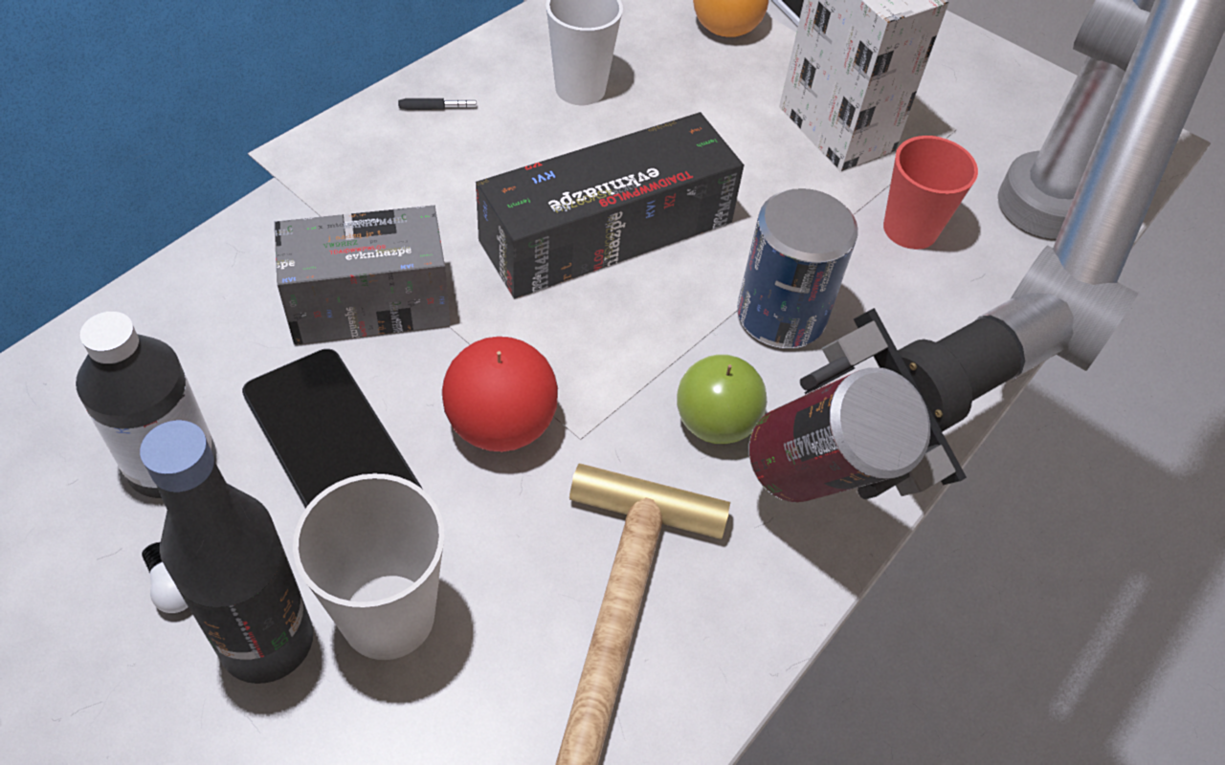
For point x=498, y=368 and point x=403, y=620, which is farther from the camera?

point x=498, y=368

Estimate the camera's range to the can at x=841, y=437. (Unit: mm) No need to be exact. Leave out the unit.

629

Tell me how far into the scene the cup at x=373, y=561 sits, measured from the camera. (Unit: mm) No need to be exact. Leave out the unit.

721

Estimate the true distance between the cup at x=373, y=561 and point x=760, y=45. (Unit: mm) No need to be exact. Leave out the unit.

666

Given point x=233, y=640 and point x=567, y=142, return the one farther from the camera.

point x=567, y=142

